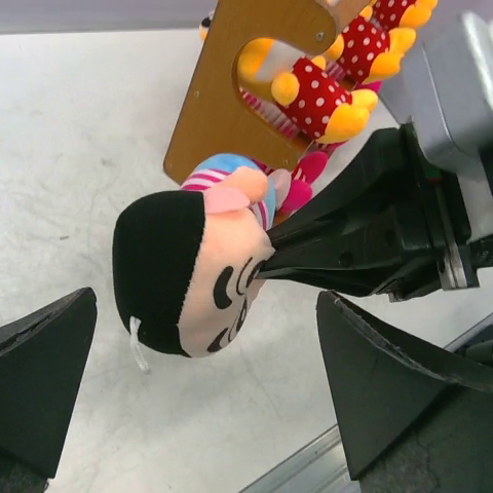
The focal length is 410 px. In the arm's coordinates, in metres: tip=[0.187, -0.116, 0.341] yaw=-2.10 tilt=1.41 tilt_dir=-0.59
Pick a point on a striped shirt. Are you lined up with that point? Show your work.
Striped shirt: pixel (201, 179)
Going straight down, the gripper lands at: (110, 411)
Error right in the image ~ 0.016 m
Error up in the image ~ 0.119 m
Image right, in the arm's axes = (cos(yaw), sin(yaw)) = (cos(-2.10), sin(-2.10)) = (-0.505, -0.863)
Image up, in the arm's axes = (-sin(yaw), cos(yaw)) = (0.863, -0.505)
Move = error right * image right + error up * image up = 0.016 * (-0.505, -0.863) + 0.119 * (0.863, -0.505) = (0.095, -0.074) m
Goal = tip + move = (0.187, -0.116) + (0.095, -0.074) = (0.282, -0.190) m
Length of the move = sqrt(0.095**2 + (-0.074)**2) = 0.120 m
Lined up (within 0.02 m)? 0.120 >= 0.02, so no
